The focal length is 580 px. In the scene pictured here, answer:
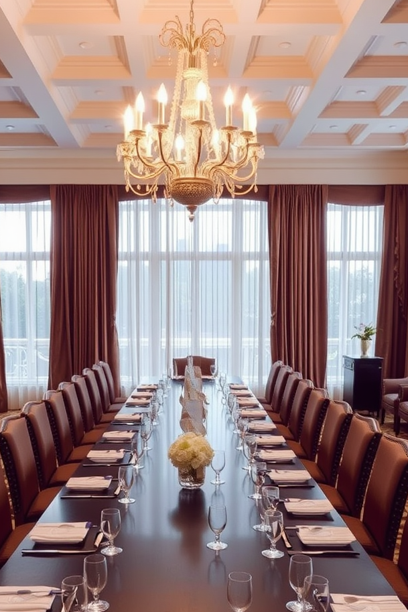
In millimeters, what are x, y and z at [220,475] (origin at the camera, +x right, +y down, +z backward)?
(74, 780, -2614)

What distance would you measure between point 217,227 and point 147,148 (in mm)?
4264

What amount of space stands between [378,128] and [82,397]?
4720 mm

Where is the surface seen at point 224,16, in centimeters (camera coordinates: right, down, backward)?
(14, -206, -448)

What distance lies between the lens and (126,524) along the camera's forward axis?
6.54 feet

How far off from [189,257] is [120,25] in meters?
3.94

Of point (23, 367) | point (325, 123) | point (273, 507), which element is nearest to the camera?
point (273, 507)

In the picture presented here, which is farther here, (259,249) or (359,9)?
(259,249)

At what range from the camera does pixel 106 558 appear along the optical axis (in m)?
1.72

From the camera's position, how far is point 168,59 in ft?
17.8

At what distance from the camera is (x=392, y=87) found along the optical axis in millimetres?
6043

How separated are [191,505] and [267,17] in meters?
3.60

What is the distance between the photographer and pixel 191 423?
2.76 m

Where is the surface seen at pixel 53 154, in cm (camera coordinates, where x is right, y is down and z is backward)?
(-195, -192, -775)

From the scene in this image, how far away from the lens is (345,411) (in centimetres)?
327

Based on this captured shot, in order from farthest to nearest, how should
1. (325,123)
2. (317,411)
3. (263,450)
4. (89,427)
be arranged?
(325,123)
(89,427)
(317,411)
(263,450)

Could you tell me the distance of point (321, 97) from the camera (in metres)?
5.71

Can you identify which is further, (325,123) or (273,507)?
(325,123)

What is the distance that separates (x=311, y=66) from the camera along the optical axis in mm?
5390

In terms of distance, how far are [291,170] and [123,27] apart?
3.91 metres

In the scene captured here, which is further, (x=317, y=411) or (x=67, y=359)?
(x=67, y=359)

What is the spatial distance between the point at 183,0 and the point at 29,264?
457cm

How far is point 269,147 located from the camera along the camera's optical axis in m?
7.71
